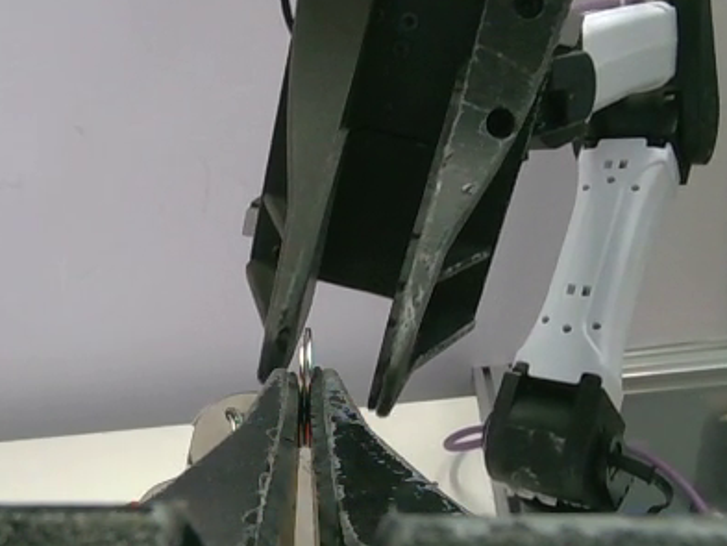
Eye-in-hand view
> Is it the case that the spot at pixel x=418, y=93 lies farther from the camera than the spot at pixel x=104, y=274?
[1] No [2] Yes
1
> Along the viewing direction, how far away is the spot at pixel x=211, y=306?
[1] 114.1 centimetres [2] 79.8 centimetres [3] 163.2 centimetres [4] 233.5 centimetres
2
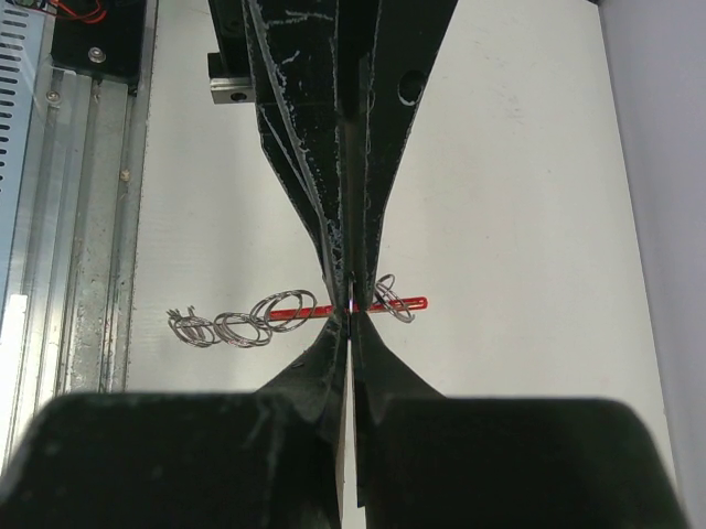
> Is it the case that the spot at pixel x=191, y=366 lies farther from the camera than the spot at pixel x=509, y=366?
[1] No [2] Yes
1
> Along the viewing direction, how far away is the spot at pixel x=14, y=293?
[1] 50.8 centimetres [2] 76.7 centimetres [3] 115.9 centimetres [4] 33.6 centimetres
4
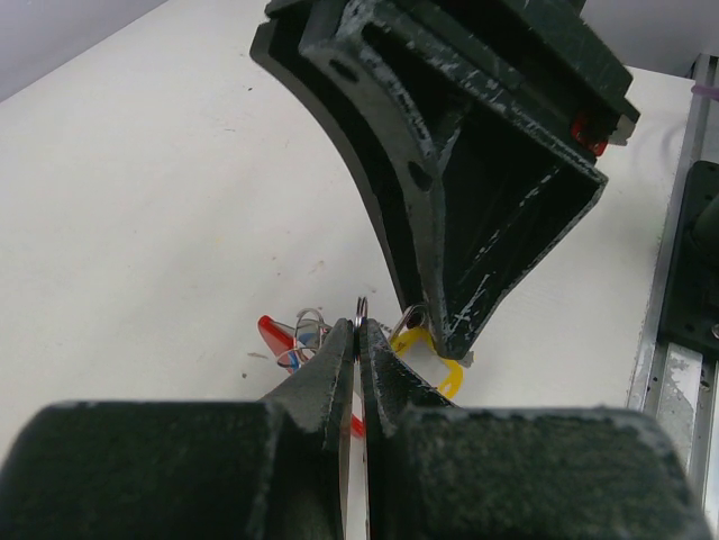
> Is it the case that the spot at pixel x=28, y=75 lies farther from the camera than the yellow key at x=453, y=379?
[1] Yes [2] No
1
> Along the viewing direction, how far away is the spot at pixel x=549, y=68?
[1] 4.4 centimetres [2] 18.2 centimetres [3] 11.3 centimetres [4] 7.1 centimetres
3
